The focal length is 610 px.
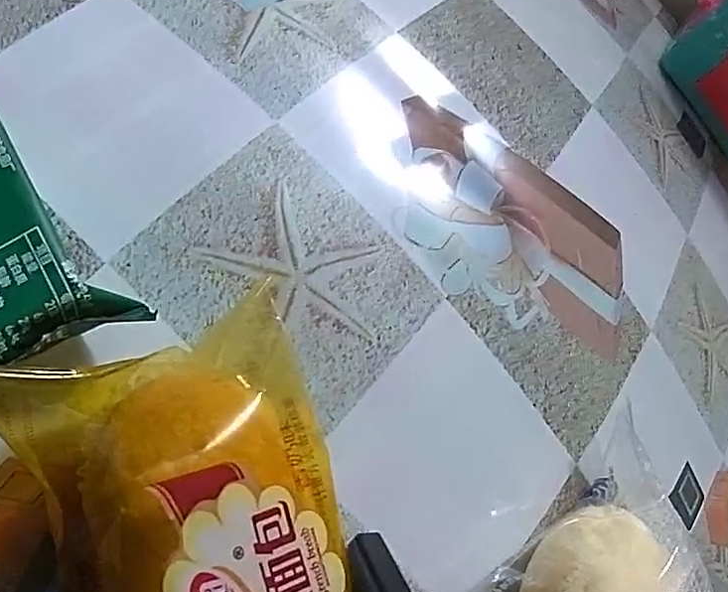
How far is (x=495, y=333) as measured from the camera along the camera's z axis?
0.18m

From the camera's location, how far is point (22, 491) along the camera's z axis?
0.11 meters

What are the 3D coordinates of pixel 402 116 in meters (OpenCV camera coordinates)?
(0.014, -0.055, 0.184)

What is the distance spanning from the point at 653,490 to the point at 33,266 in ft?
0.66

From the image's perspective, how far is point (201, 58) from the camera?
0.527 ft

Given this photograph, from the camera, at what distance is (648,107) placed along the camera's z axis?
0.26m

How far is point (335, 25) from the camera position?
18.5 cm

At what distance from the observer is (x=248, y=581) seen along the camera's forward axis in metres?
0.09

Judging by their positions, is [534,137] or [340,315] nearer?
[340,315]

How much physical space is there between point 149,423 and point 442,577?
0.10 m

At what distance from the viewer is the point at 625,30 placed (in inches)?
10.75

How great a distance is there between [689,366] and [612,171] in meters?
0.08

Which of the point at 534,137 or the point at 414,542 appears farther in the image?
the point at 534,137

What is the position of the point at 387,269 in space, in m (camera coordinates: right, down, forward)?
(0.007, -0.007, 0.166)

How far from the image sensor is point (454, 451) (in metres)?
0.16

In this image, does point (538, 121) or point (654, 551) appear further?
point (538, 121)

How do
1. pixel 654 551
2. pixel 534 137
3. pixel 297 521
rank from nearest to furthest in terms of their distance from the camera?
pixel 297 521 < pixel 654 551 < pixel 534 137

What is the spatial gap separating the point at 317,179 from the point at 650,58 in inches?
8.67

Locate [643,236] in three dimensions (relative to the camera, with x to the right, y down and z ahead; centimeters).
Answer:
(11.1, -2.6, 22.3)

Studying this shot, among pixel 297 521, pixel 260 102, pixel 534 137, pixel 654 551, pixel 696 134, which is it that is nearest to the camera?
pixel 297 521

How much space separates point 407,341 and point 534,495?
60 millimetres

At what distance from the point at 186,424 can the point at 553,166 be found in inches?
6.49

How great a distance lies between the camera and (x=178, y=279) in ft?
0.46
